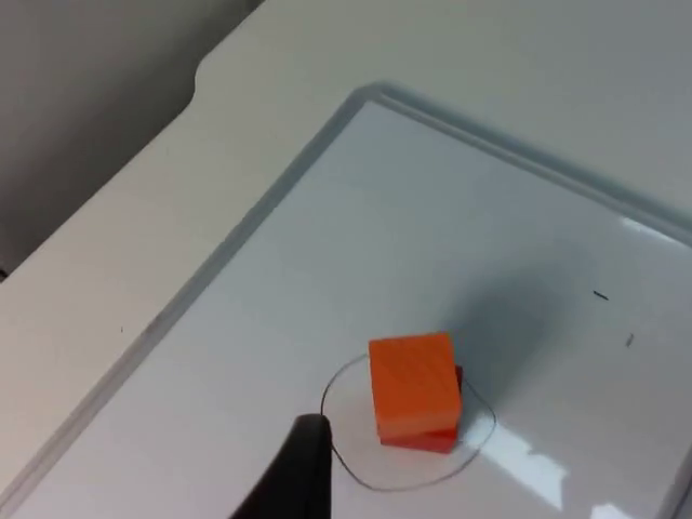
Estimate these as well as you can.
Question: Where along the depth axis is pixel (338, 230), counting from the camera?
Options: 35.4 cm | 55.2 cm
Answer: 55.2 cm

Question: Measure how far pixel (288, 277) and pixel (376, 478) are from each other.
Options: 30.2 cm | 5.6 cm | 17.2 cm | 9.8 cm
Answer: 17.2 cm

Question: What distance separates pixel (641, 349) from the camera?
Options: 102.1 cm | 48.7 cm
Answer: 48.7 cm

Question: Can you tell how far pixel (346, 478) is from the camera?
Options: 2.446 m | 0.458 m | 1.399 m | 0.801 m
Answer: 0.458 m

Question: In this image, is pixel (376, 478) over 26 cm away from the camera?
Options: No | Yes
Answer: Yes

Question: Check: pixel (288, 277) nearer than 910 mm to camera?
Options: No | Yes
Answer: Yes

